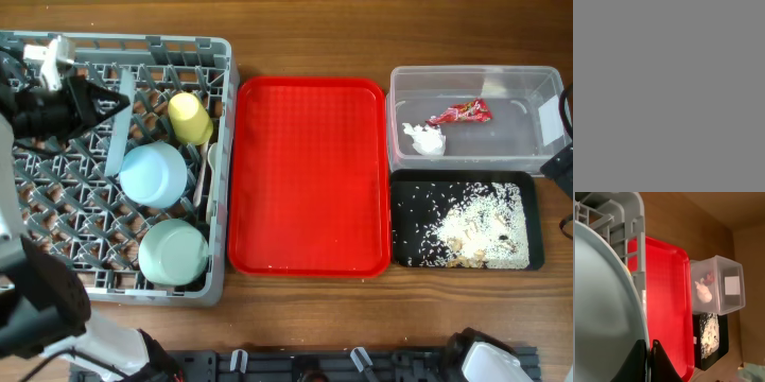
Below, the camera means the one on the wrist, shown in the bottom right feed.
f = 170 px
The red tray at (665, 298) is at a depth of 0.477 meters.
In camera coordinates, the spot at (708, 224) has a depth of 0.776 meters.
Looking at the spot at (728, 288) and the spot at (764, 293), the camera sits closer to the spot at (728, 288).
